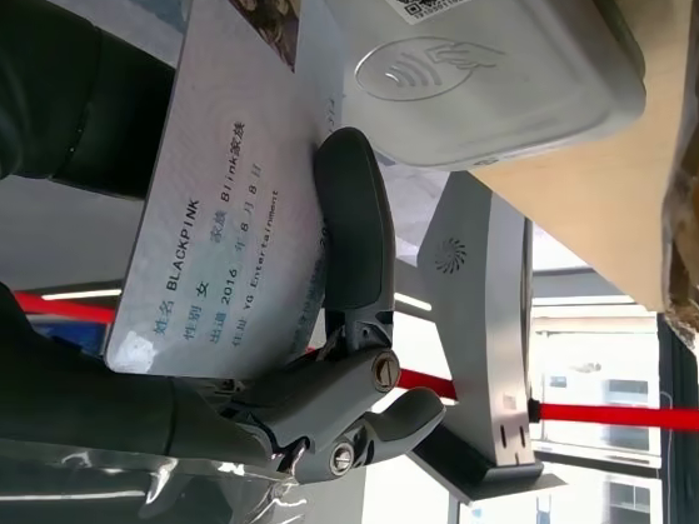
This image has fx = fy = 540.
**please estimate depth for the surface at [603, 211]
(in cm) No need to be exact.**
31 centimetres

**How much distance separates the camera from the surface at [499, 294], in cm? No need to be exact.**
130 centimetres

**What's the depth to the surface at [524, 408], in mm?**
1320 millimetres

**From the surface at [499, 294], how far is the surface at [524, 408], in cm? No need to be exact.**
29 centimetres

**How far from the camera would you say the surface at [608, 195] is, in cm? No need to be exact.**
29 centimetres

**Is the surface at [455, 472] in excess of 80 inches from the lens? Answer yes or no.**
no

